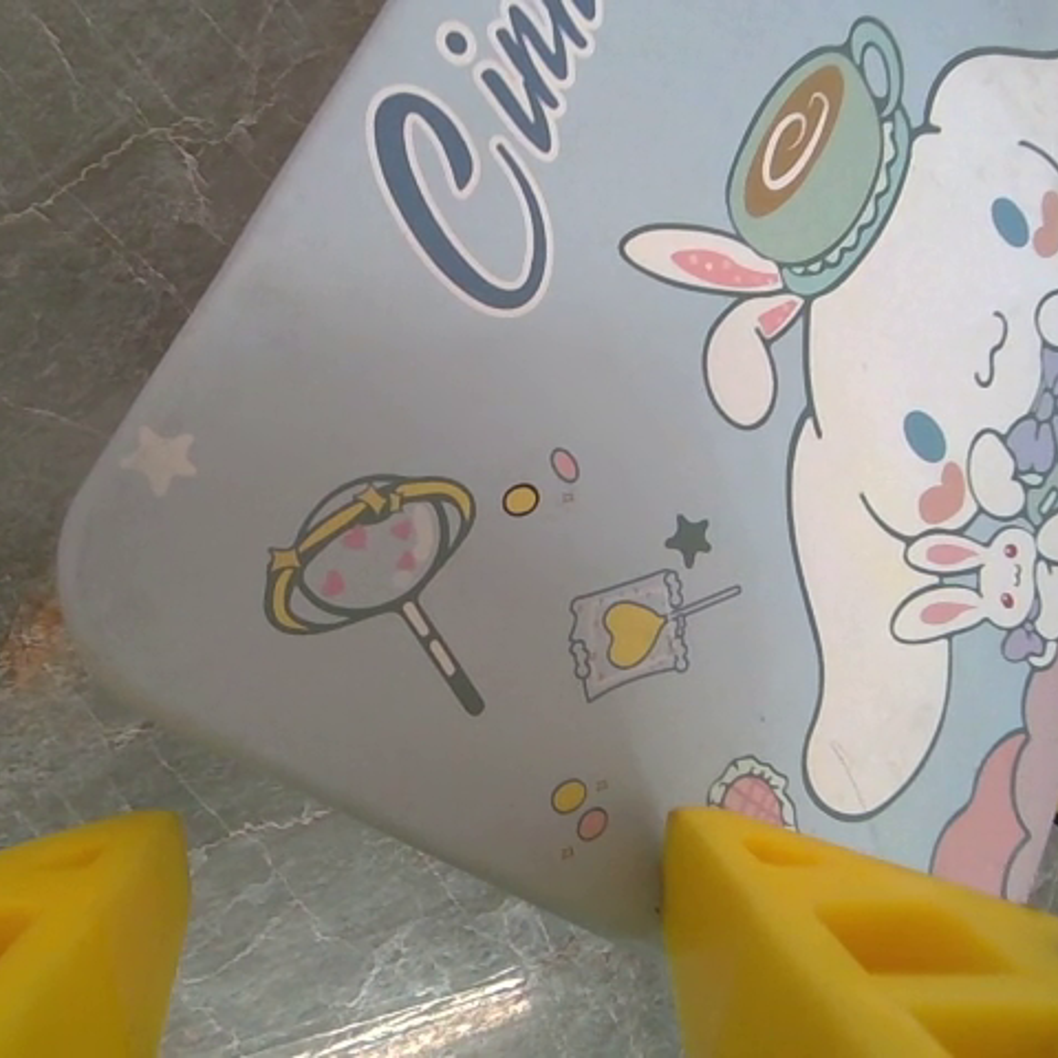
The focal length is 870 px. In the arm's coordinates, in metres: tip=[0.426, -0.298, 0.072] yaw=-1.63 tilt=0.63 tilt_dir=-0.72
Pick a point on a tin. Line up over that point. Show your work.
Tin: at (594, 439)
Spot straight below the gripper: (416, 851)
Gap right in the image ≈ 0.015 m
Gap up in the image ≈ 0.044 m
Image right, in the arm's axes = (cos(yaw), sin(yaw)) = (cos(-1.63), sin(-1.63)) = (-0.059, -0.998)
Image up, in the arm's axes = (-sin(yaw), cos(yaw)) = (0.998, -0.059)
Move = gap right × image right + gap up × image up = 0.015 × (-0.059, -0.998) + 0.044 × (0.998, -0.059) = (0.043, -0.018) m
Goal = tip + move = (0.426, -0.298) + (0.043, -0.018) = (0.469, -0.316) m
Distance to move = √(0.043² + (-0.018)²) = 0.047 m
Lined up before the move (within 0.02 m)? 0.047 ≥ 0.02, so no
